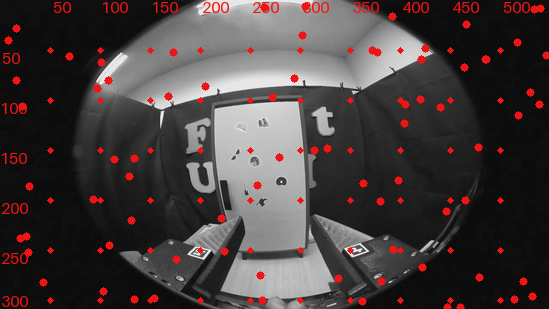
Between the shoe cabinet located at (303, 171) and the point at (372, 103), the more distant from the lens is the point at (372, 103).
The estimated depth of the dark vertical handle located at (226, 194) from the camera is 19 inches.
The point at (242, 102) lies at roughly 19 inches from the camera.
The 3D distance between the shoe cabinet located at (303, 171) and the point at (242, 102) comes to 15 inches.
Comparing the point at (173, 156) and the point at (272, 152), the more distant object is the point at (173, 156).
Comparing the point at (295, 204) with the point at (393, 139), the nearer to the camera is the point at (295, 204).
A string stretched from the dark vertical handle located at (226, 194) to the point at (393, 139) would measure 49 inches.
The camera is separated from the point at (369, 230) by 39 inches.
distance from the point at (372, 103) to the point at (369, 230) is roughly 55 inches
